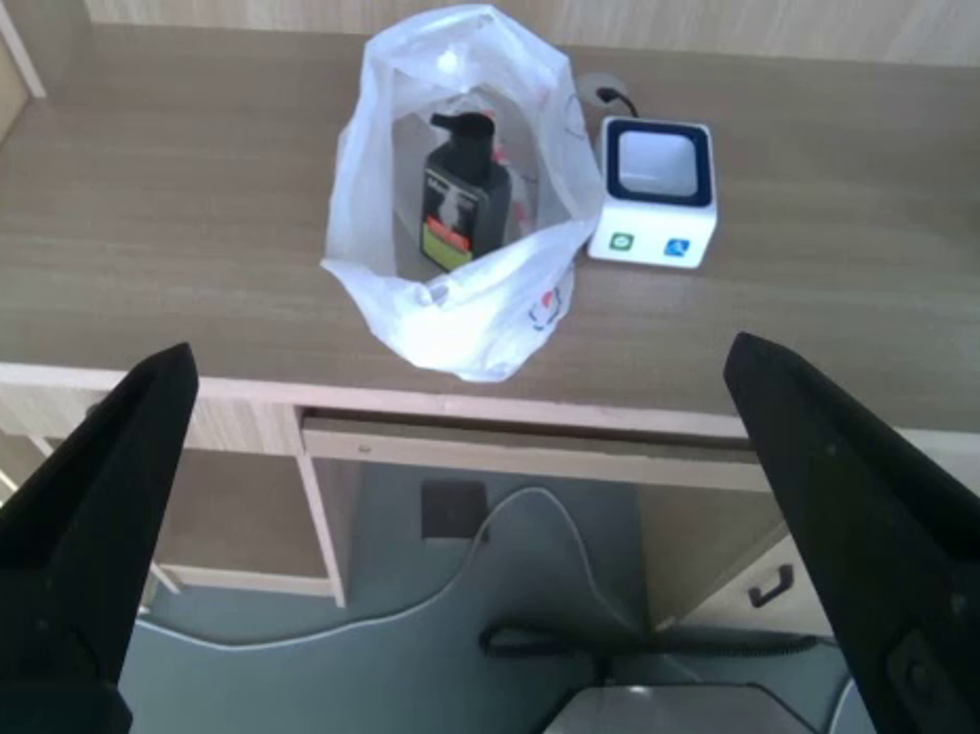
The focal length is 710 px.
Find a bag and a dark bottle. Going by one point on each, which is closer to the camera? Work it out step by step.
Bag: at (458, 60), depth ≈ 61.3 cm
Dark bottle: at (466, 180), depth ≈ 48.8 cm
Compare the depths: 48.8 < 61.3
Closer: dark bottle
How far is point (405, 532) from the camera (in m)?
1.165
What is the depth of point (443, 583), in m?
1.117
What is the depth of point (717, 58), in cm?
73.6
